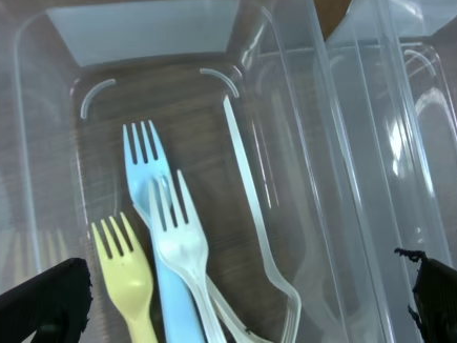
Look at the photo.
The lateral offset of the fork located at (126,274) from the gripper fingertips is seventy-two millimetres to the left.
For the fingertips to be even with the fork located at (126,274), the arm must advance seventy-one millimetres.
